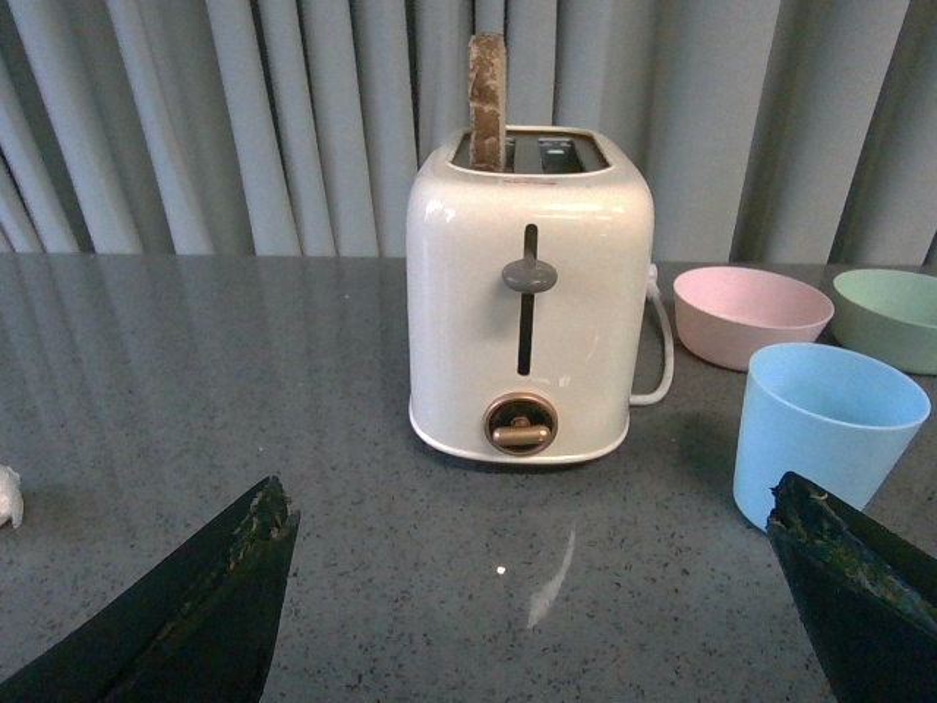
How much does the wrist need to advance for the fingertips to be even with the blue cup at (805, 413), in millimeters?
126mm
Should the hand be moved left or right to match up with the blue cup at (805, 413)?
Right
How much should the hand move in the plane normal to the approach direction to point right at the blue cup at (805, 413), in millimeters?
Right: 136mm and down: 75mm
